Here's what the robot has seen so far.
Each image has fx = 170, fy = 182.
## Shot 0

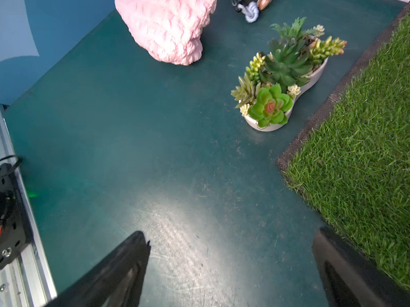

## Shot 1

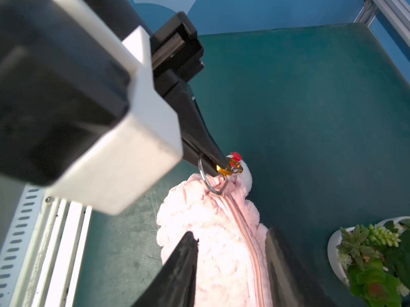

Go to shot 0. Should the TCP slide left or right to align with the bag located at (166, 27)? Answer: Left, I think.
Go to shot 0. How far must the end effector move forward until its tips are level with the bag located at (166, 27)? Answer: I'd say 28.8cm.
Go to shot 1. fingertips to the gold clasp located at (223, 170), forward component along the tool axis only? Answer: 7.7cm ahead.
